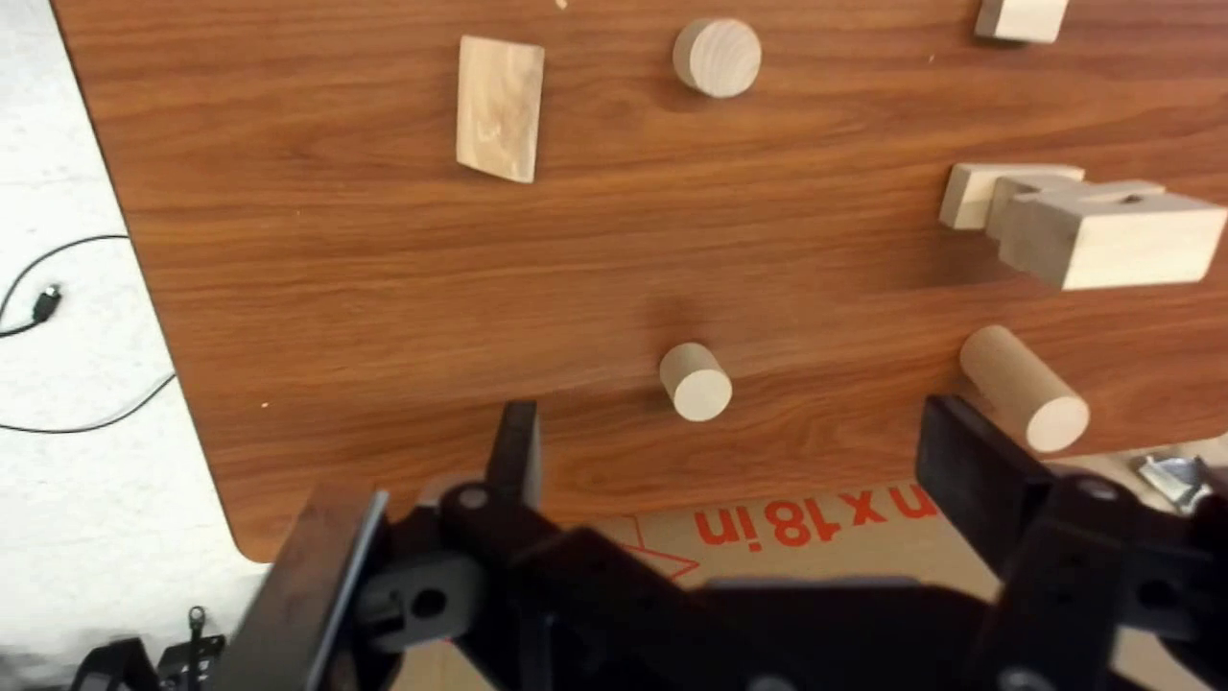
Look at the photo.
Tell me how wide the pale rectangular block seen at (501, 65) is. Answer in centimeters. Probably around 3 centimeters.
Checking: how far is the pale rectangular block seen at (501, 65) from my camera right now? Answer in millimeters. The depth is 264 millimeters.
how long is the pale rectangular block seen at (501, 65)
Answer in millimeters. Probably 49 millimeters.
